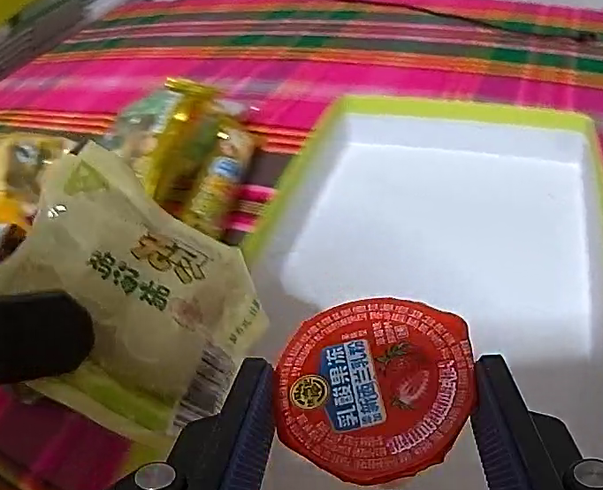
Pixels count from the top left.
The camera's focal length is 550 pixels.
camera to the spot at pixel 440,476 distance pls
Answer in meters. 0.175 meters
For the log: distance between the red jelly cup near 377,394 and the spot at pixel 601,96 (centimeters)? 35.0 centimeters
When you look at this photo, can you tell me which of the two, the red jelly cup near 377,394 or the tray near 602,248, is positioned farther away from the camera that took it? the tray
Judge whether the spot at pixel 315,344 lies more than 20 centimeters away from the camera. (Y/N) N
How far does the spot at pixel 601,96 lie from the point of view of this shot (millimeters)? 355 millimeters
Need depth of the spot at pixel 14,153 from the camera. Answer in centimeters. 31.8 centimeters
